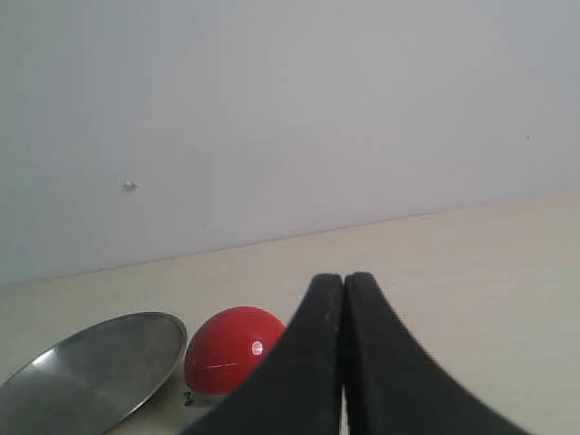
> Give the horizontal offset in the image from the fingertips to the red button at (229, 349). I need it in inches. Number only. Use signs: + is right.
-3.3
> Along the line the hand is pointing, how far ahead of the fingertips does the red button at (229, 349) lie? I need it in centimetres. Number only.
24.2
